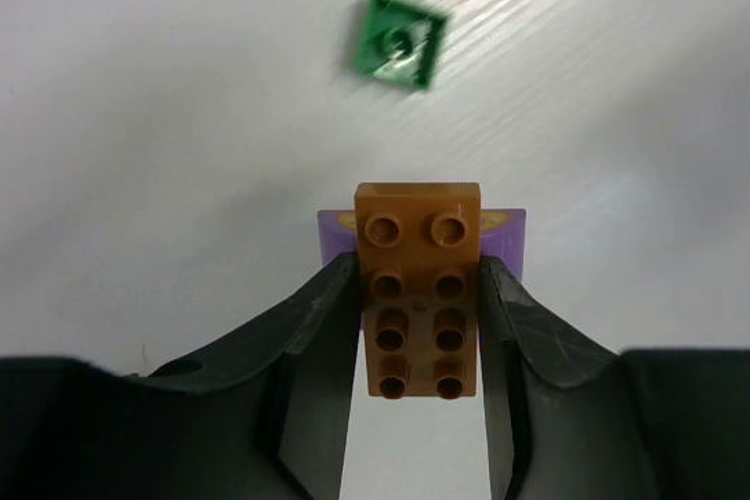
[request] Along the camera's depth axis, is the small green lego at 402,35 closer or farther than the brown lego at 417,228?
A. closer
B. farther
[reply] B
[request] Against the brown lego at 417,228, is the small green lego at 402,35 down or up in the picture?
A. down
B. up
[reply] B
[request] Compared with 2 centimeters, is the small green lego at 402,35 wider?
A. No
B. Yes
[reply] B
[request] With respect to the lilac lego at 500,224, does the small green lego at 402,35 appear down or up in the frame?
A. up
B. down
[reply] A
